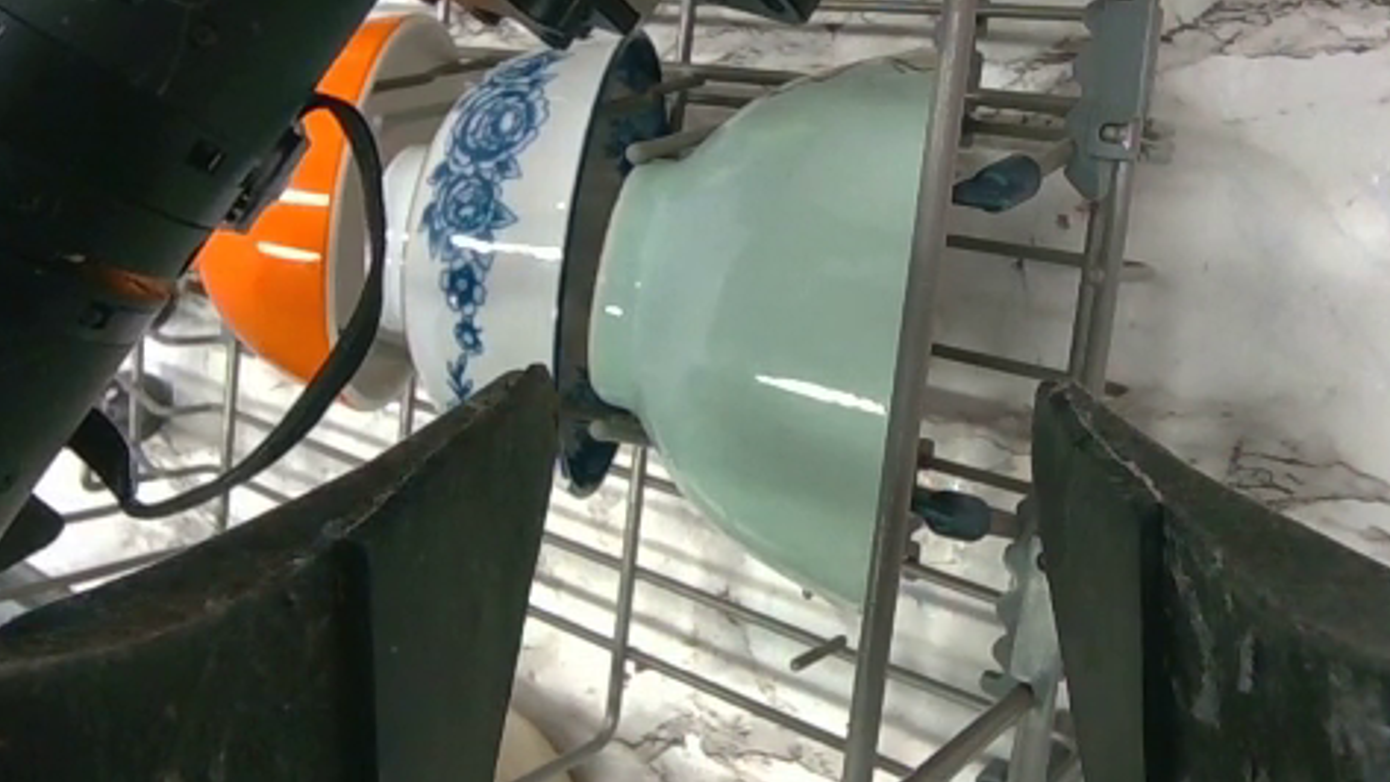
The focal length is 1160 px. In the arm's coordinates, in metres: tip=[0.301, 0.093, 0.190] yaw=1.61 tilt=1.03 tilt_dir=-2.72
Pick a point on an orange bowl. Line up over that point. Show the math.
Orange bowl: pixel (283, 277)
Going straight down, the gripper lands at: (1174, 356)
Offset right in the picture ≈ -0.190 m
Offset up in the picture ≈ 0.023 m
Picture right, in the arm's axes = (cos(yaw), sin(yaw)) = (cos(1.61), sin(1.61)) = (-0.039, 0.999)
Picture up, in the arm's axes = (-sin(yaw), cos(yaw)) = (-0.999, -0.039)
Move = offset right × picture right + offset up × picture up = -0.190 × (-0.039, 0.999) + 0.023 × (-0.999, -0.039) = (-0.016, -0.191) m
Goal = tip + move = (0.301, 0.093) + (-0.016, -0.191) = (0.285, -0.098) m
Distance to move = √((-0.016)² + (-0.191)²) = 0.192 m
Lined up to begin with (within 0.02 m)? 0.192 ≥ 0.02, so no
